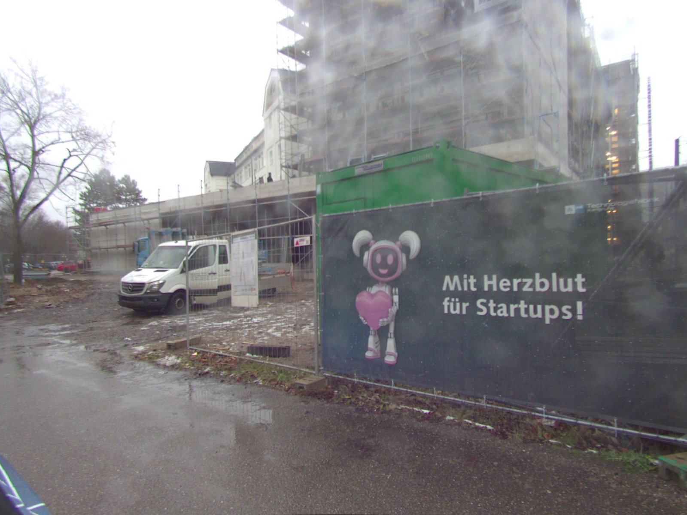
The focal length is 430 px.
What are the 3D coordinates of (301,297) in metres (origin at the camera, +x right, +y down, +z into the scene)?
(-1.65, 1.51, 16.83)

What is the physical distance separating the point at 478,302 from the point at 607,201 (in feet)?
23.8

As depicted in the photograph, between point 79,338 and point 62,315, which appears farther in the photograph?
point 62,315

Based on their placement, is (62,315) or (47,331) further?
(62,315)

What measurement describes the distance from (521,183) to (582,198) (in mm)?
2484

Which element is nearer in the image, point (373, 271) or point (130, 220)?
point (373, 271)

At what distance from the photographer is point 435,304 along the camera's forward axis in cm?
403

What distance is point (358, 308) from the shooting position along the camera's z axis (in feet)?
14.8

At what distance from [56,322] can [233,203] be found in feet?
57.0

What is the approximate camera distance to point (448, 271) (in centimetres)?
402

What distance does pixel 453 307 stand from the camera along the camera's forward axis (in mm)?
3969

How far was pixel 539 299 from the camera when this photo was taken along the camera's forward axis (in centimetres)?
345

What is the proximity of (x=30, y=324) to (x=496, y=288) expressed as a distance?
40.6 ft

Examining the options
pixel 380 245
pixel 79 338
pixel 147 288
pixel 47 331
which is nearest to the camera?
pixel 380 245

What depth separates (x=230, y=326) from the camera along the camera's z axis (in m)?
10.2

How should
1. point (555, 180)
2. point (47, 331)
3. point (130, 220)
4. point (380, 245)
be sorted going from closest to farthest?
1. point (380, 245)
2. point (555, 180)
3. point (47, 331)
4. point (130, 220)

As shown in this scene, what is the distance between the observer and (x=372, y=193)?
602cm

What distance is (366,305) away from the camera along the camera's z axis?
4523mm

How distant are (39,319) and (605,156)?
217 ft

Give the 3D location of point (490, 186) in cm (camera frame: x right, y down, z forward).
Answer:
(198, -94, 579)

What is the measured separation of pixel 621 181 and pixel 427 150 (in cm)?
7227

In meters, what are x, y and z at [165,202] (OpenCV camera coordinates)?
(-13.60, -4.12, 32.75)

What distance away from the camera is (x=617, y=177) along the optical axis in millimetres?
64042
